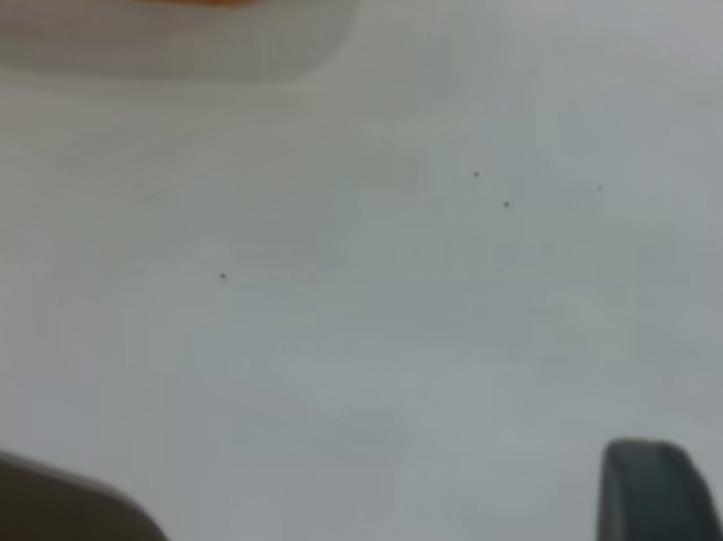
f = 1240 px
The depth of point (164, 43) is 50.5 centimeters.
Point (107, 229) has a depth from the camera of 47.2 centimeters.
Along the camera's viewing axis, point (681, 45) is 49.9 centimeters out.
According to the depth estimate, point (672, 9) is 50.6 centimeters from the camera.
